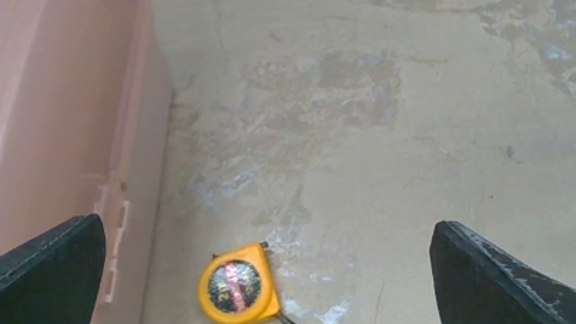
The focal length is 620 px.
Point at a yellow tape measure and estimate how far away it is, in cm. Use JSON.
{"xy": [237, 290], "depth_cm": 45.4}
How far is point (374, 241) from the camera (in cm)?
47.9
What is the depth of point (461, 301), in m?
0.121
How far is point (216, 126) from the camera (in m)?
0.551
